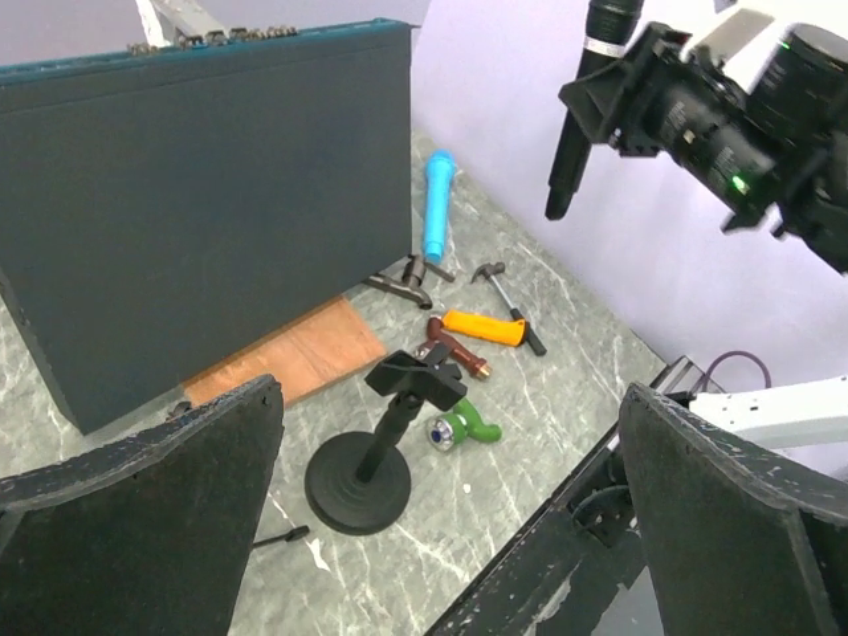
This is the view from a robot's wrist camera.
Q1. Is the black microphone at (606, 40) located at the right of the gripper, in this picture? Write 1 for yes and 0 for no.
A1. 1

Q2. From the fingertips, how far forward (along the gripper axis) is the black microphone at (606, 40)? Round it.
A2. About 0.42 m.

